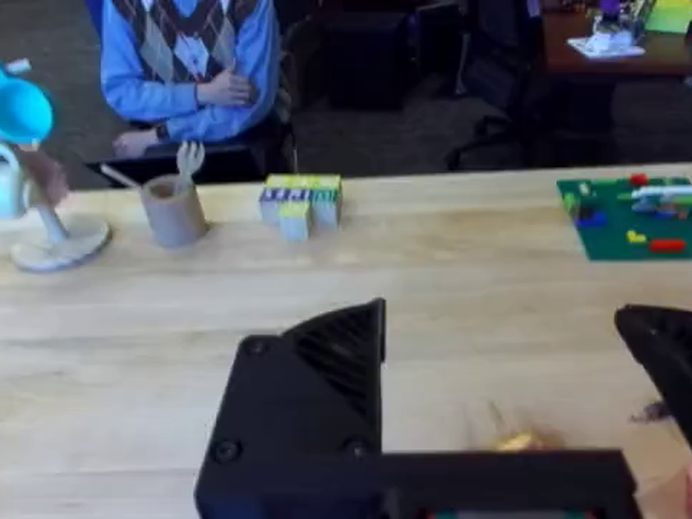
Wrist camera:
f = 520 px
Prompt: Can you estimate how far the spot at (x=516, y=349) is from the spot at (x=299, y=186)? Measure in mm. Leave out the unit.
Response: 307

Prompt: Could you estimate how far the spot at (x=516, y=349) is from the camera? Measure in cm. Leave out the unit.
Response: 44.0

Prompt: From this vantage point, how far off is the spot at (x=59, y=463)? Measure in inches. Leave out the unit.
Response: 15.5

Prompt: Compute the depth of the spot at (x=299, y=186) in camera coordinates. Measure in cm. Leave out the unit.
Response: 61.0

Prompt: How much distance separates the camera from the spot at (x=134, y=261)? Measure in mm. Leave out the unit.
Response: 570

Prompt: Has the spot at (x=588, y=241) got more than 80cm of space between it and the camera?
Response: no

